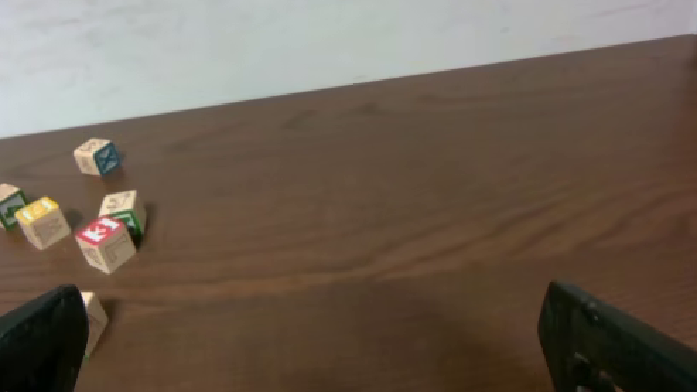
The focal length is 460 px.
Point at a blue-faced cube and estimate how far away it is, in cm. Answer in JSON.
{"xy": [96, 156], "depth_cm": 47.9}
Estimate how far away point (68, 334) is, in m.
0.088
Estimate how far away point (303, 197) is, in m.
0.415
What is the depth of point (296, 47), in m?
0.577
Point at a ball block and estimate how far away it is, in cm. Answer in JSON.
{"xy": [105, 241], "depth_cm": 35.1}
